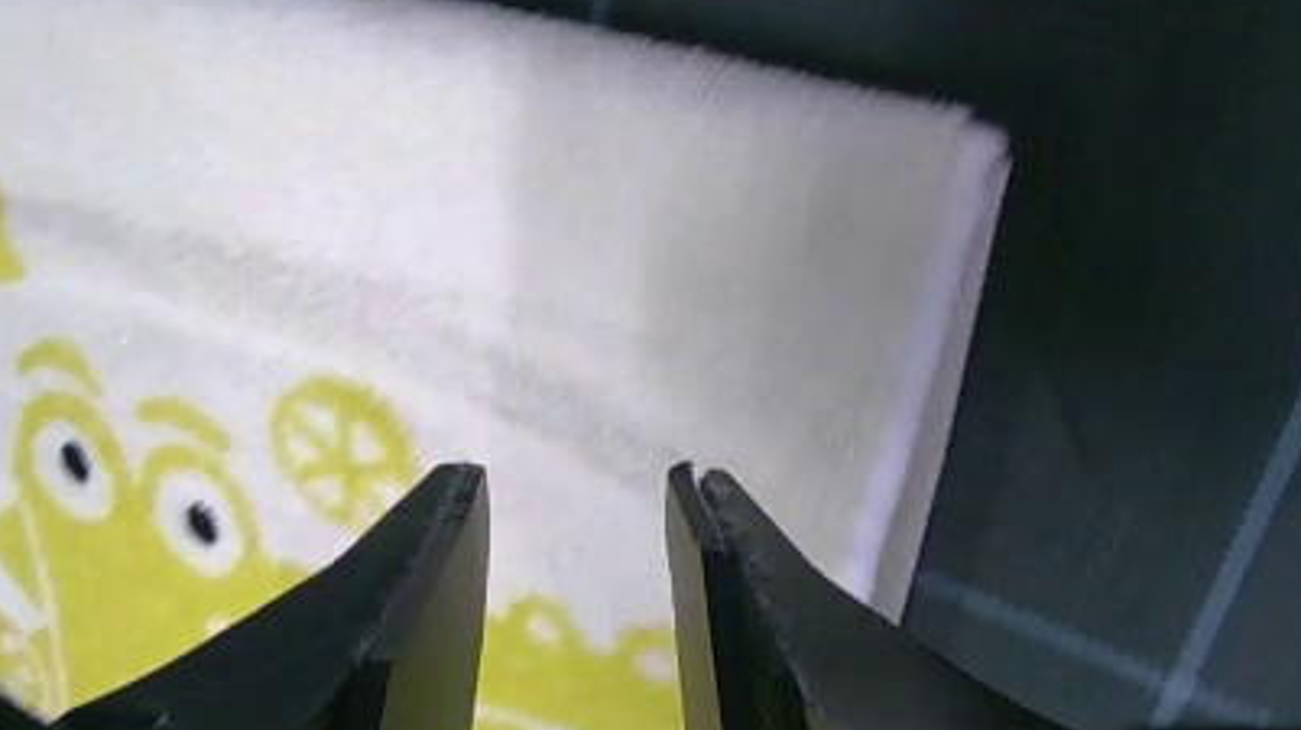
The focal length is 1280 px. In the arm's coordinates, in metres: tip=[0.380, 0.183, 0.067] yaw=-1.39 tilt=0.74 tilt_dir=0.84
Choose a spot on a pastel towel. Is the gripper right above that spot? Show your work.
Pastel towel: at (215, 248)
Going straight down, the gripper lands at: (736, 380)
Offset right in the picture: about -0.104 m
Offset up in the picture: about 0.008 m
Picture right, in the arm's axes = (cos(yaw), sin(yaw)) = (cos(-1.39), sin(-1.39)) = (0.180, -0.984)
Picture up, in the arm's axes = (-sin(yaw), cos(yaw)) = (0.984, 0.180)
Move = offset right * picture right + offset up * picture up = -0.104 * (0.180, -0.984) + 0.008 * (0.984, 0.180) = (-0.011, 0.104) m
Target = tip + move = (0.380, 0.183) + (-0.011, 0.104) = (0.369, 0.287) m
Length of the move = sqrt((-0.011)^2 + 0.104^2) = 0.105 m
Lined up (within 0.02 m)? 0.105 >= 0.02, so no
